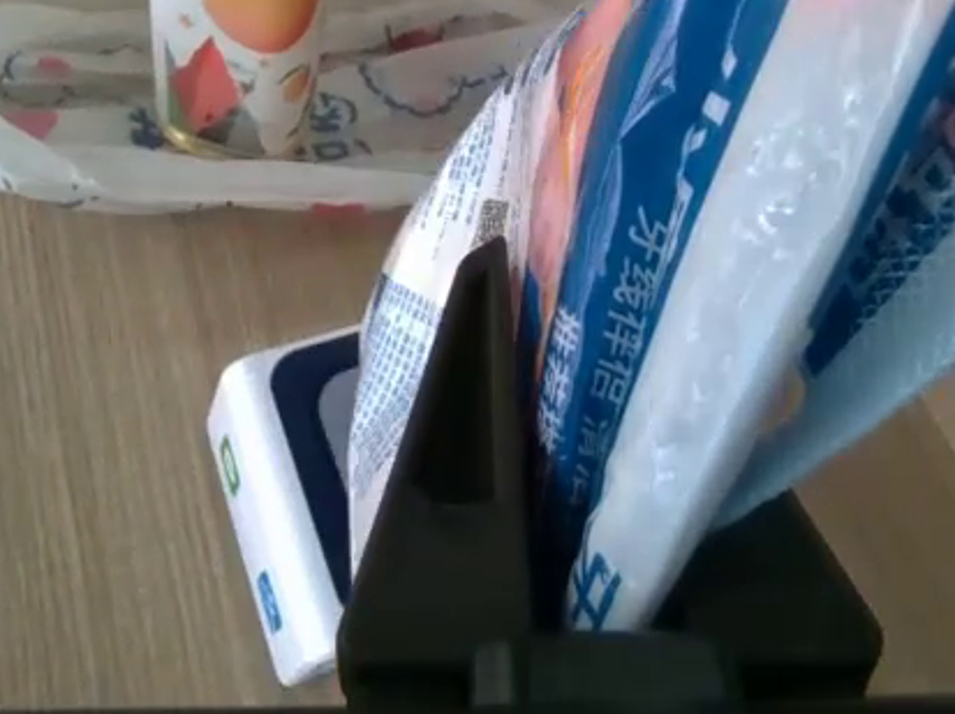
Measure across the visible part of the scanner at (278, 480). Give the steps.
True span: about 10.6 cm
Endpoints: (273, 668), (283, 347)
Apparent span = sqrt((283 - 273)^2 + (668 - 347)^2) = 321 px
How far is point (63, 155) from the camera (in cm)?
24.3
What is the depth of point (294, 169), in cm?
29.6
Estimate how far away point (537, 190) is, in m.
0.104
